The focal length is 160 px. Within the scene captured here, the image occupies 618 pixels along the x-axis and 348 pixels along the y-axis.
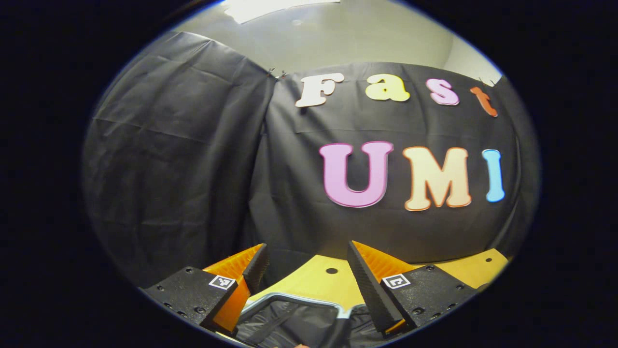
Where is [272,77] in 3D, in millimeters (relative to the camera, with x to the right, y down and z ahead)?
(-281, -877, 951)

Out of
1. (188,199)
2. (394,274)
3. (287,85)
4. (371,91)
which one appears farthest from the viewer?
(287,85)

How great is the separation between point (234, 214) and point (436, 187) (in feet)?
3.072

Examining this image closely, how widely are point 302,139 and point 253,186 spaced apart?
1.397ft

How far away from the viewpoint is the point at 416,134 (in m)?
0.526

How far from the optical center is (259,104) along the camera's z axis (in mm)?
871

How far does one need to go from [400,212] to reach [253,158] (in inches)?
31.85

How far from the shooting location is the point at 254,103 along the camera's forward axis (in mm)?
822

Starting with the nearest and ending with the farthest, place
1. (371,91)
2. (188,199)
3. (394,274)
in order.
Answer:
(394,274), (188,199), (371,91)

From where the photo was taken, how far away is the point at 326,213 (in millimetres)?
671

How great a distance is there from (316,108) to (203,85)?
61.5 centimetres

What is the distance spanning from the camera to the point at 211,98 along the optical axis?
55.2cm

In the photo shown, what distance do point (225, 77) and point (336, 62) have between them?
2.528 ft

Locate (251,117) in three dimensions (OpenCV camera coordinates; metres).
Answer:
(-0.343, -0.397, 0.821)

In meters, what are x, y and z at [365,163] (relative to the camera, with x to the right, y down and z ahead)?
(0.237, -0.062, 0.613)

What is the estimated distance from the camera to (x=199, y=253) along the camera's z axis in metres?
0.473

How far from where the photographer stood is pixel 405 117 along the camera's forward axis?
556mm

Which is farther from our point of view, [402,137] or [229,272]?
[402,137]

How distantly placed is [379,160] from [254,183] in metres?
0.682

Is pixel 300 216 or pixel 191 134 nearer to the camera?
pixel 191 134

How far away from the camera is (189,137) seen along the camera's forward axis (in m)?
0.485

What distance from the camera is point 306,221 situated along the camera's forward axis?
72.0 centimetres
